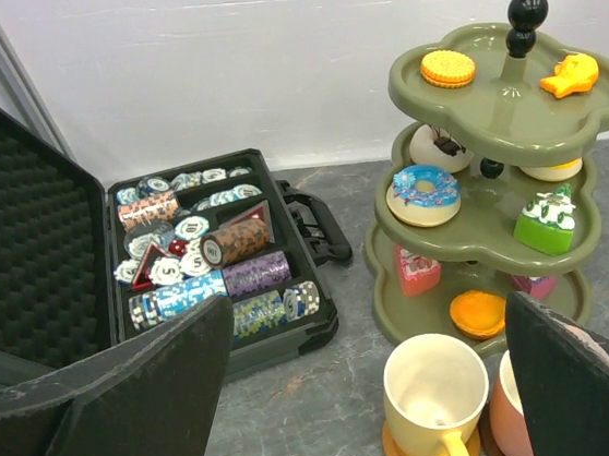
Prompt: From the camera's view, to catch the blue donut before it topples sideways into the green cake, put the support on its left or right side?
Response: right

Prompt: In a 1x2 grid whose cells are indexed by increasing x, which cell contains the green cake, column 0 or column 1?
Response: column 1

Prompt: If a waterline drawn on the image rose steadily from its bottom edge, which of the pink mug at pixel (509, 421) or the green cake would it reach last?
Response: the green cake

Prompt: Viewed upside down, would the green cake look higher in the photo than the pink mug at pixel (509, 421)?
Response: no

